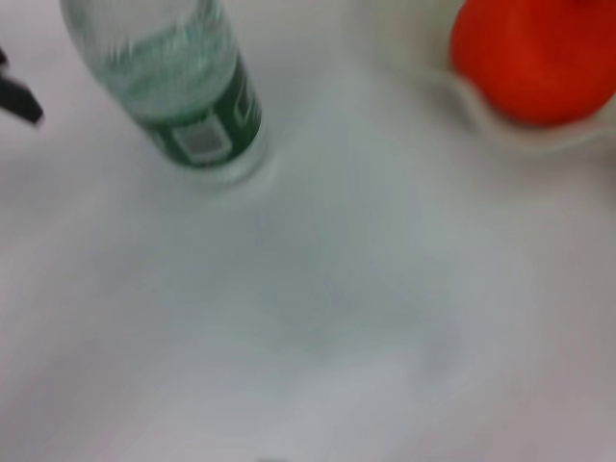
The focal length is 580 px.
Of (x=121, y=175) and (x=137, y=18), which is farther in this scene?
(x=121, y=175)

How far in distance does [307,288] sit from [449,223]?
0.265 feet

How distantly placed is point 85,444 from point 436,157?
229 millimetres

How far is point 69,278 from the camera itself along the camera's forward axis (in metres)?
0.314

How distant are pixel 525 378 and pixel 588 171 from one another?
0.368ft

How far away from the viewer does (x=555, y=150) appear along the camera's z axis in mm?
308

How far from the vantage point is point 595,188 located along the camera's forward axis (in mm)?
299

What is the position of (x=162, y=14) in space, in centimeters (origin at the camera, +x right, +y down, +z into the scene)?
(-5.4, -7.8, 21.0)

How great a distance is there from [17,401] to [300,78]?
0.753 ft

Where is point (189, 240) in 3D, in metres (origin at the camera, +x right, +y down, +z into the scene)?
(-0.068, 0.004, 0.314)

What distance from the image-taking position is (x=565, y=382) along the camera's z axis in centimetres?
27.0

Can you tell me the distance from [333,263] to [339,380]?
0.059 m

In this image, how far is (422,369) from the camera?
0.279 metres

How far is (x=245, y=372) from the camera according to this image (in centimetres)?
28.7

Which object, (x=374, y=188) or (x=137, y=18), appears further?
(x=374, y=188)

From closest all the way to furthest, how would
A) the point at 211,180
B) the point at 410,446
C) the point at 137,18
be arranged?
the point at 137,18 → the point at 410,446 → the point at 211,180

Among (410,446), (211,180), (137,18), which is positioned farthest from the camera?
(211,180)

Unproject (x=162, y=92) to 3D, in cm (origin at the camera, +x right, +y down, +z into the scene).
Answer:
(-6.0, -5.5, 23.3)

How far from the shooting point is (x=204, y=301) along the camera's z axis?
0.990 feet

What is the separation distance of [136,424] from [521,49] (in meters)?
0.254

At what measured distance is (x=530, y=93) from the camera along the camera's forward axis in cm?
27.5

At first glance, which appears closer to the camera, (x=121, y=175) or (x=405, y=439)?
(x=405, y=439)

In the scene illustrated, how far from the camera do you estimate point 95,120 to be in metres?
0.346
